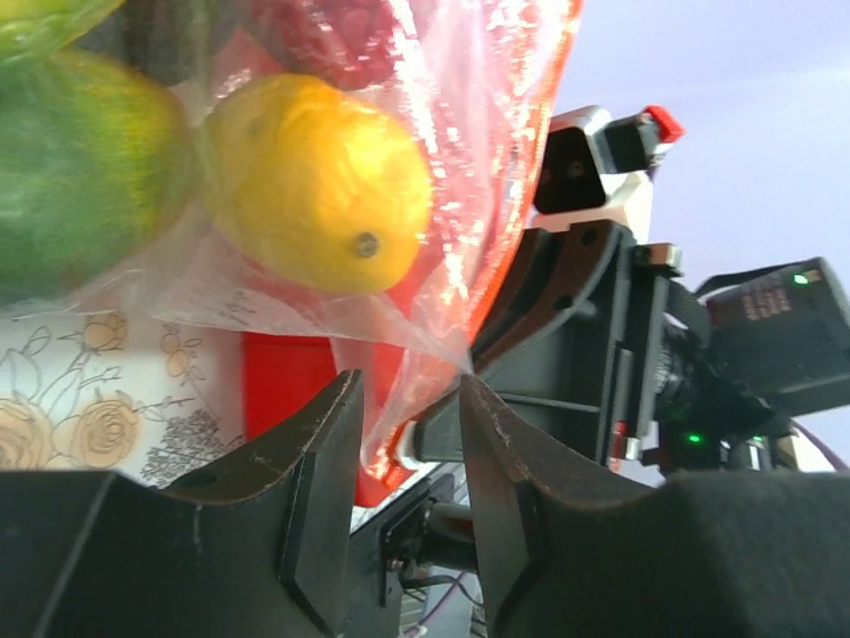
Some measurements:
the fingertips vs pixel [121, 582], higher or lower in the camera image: Higher.
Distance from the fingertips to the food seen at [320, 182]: 6 cm.
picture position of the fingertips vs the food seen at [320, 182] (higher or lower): Lower.
